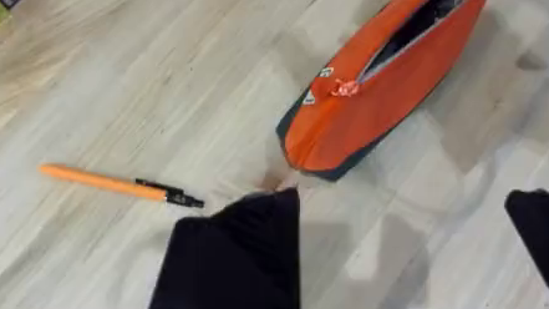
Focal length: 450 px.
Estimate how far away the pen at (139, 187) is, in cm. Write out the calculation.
Real span: about 14.4 cm
Endpoints: (40, 167), (202, 201)
Span in pixels = sqrt((202 - 40)^2 + (201 - 167)^2) = 166 px
Distance = focal length * real span / span in pixels = 450 * 14.4 / 166 = 39.0 cm
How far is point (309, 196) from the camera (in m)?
0.418
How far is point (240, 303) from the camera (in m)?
0.110
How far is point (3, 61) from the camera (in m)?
0.418
